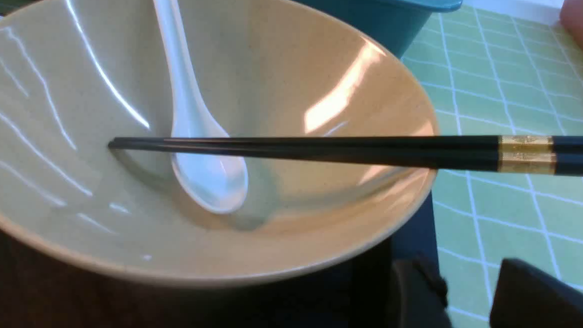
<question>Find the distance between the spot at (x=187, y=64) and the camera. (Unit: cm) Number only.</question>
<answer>26.8</answer>
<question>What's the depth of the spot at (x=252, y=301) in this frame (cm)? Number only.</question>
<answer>22.3</answer>
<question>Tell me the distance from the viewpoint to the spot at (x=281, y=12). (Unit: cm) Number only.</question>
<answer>28.2</answer>
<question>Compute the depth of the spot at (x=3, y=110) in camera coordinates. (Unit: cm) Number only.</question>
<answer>21.2</answer>
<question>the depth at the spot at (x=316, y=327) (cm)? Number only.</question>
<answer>21.8</answer>
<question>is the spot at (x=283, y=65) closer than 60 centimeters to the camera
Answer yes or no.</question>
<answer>Yes</answer>
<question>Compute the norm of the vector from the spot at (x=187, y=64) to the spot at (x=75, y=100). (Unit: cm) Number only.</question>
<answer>6.4</answer>
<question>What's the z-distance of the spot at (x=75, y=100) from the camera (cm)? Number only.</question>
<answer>24.9</answer>
